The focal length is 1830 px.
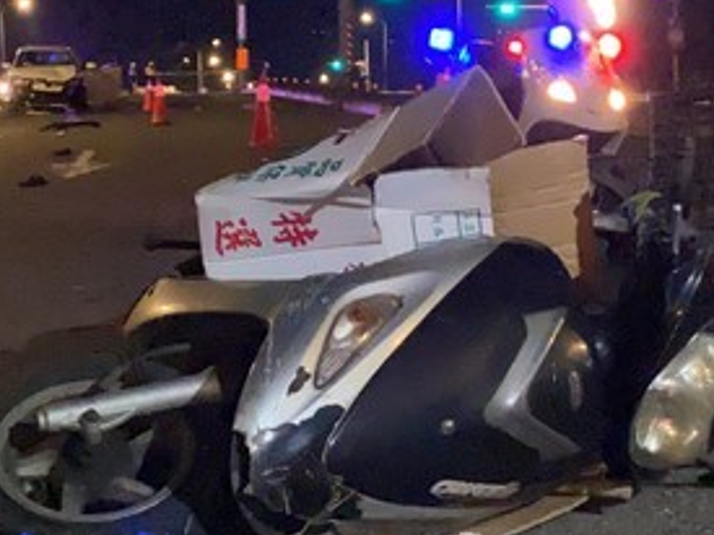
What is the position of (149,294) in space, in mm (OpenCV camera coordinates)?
(-603, 79, 5285)

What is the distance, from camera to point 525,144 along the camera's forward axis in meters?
5.14

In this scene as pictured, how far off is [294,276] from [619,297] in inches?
35.0

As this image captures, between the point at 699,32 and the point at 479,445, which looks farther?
the point at 699,32

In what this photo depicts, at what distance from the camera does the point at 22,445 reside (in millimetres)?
4882

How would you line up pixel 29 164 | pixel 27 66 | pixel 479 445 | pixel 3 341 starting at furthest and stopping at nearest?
pixel 27 66
pixel 29 164
pixel 3 341
pixel 479 445

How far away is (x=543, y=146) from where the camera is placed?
518cm

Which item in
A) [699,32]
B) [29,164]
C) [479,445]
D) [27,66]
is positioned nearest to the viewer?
[479,445]

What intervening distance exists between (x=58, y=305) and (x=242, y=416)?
550 centimetres

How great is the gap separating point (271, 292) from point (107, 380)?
55cm

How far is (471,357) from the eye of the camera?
437 centimetres

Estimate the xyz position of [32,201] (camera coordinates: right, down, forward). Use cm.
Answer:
(-287, -59, 1606)

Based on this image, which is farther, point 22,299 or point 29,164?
point 29,164

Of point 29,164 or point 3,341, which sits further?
point 29,164

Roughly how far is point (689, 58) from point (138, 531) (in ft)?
205

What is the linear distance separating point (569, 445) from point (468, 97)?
101 centimetres

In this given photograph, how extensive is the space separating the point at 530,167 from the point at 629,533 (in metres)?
1.09

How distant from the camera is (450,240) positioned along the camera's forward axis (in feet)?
15.7

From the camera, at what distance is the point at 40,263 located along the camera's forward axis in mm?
11444

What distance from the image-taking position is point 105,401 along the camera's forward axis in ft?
15.1

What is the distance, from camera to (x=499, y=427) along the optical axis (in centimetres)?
442

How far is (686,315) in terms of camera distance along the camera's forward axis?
4.82 metres

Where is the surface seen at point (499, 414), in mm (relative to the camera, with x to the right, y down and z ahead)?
(344, 354, 4408)
